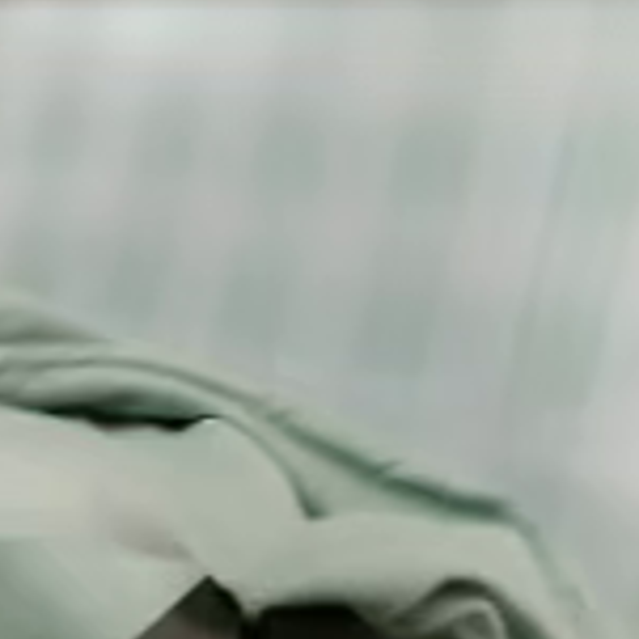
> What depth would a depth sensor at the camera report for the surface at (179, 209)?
522 millimetres
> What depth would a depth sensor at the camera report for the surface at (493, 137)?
454 millimetres
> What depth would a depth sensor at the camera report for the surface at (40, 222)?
557 millimetres
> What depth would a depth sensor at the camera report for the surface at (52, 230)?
553 millimetres
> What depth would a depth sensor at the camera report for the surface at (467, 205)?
456 millimetres
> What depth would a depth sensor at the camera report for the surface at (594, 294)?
429 millimetres
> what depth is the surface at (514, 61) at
452 millimetres
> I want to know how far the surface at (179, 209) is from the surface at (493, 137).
169 millimetres
